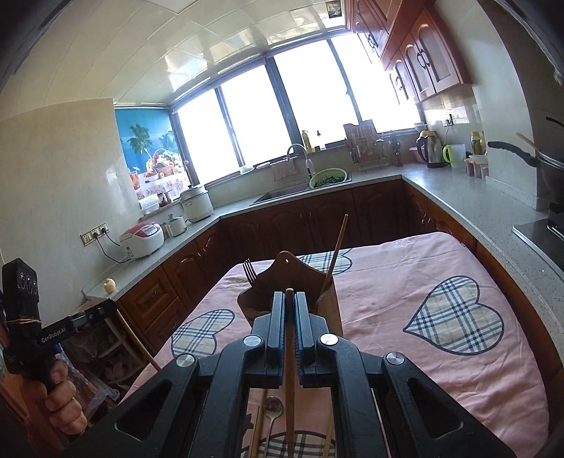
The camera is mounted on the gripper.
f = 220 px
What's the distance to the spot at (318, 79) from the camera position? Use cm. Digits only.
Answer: 170
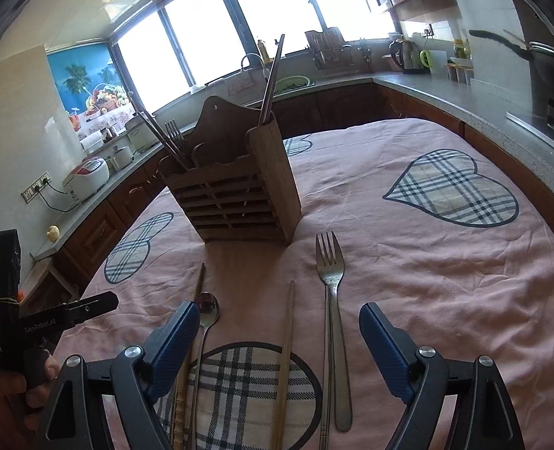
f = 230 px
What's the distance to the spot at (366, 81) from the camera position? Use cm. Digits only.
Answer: 112
